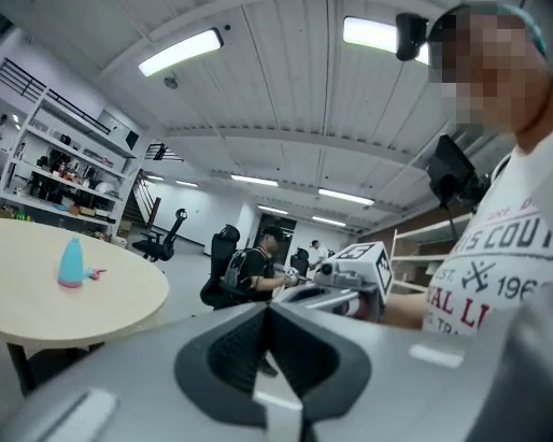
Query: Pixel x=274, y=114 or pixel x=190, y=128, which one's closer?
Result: Pixel x=274, y=114
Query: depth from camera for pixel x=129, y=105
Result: Approx. 1.97 metres
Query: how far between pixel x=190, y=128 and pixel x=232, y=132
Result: Approx. 1.07 metres
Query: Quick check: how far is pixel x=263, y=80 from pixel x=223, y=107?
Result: Approx. 0.87 metres
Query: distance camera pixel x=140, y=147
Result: Approx. 2.49 metres
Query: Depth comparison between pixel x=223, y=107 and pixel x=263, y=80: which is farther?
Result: Pixel x=223, y=107
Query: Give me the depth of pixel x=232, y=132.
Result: Approx. 2.61 metres
